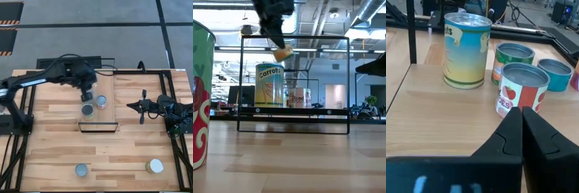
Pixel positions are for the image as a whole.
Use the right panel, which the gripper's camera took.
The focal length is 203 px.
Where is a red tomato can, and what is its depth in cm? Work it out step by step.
Location: (522, 92)
Opposite edges: (498, 88), (544, 95)
Size in the image = √((544 - 498)² + (95 - 88)²) = 47 px
True size ≈ 5.6 cm
Depth = focal length · true size / size in the image = 203 · 5.6 / 47 = 24.2 cm
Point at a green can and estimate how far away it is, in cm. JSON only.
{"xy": [511, 56], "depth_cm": 30.0}
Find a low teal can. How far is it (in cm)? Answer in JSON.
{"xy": [554, 74], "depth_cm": 33.2}
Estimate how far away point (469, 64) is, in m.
0.289
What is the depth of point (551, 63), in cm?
38.0
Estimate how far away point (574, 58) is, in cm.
58.0
